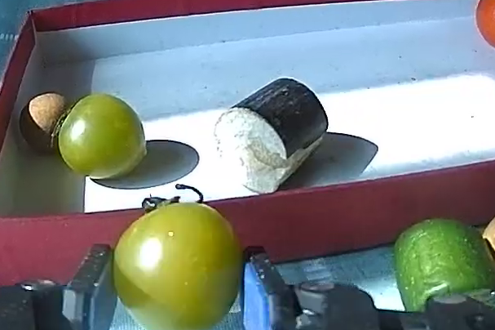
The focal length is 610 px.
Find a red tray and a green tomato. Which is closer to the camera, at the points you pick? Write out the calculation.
Red tray: at (327, 226), depth ≈ 19.2 cm
Green tomato: at (177, 269), depth ≈ 13.4 cm
Compare the depths: 13.4 < 19.2
Closer: green tomato
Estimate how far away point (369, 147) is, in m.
0.253
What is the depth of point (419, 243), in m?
0.169
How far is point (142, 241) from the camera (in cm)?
14.0
